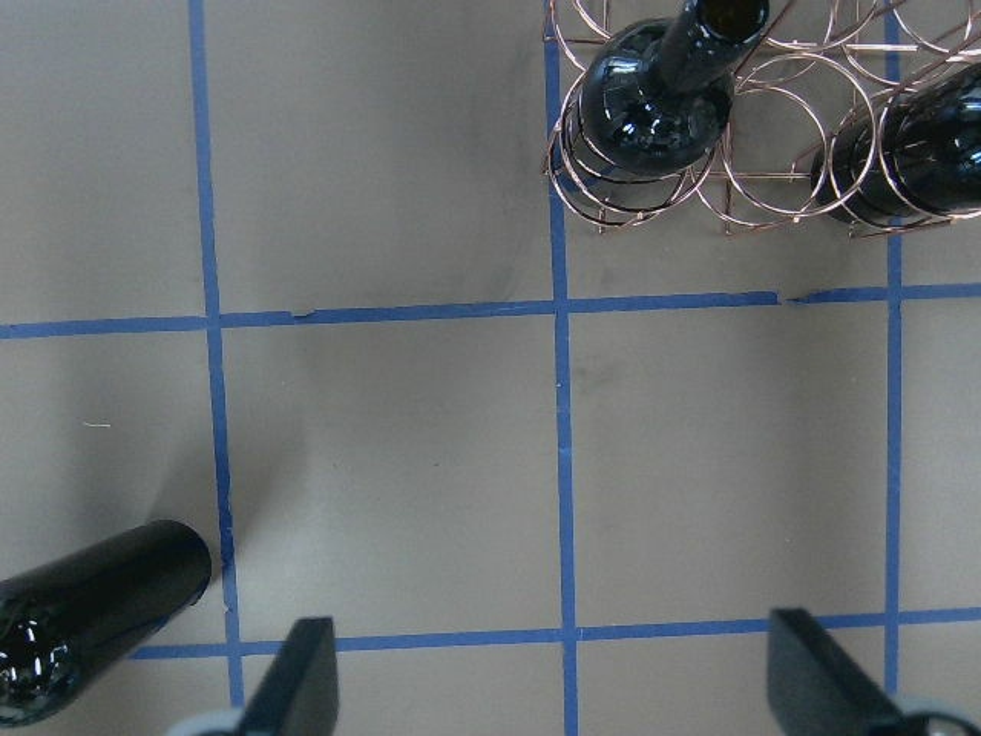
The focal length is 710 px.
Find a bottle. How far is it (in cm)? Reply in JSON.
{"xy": [77, 612], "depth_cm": 36.3}
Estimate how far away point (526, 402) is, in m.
0.504
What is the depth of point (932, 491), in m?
0.513
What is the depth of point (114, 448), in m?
0.502
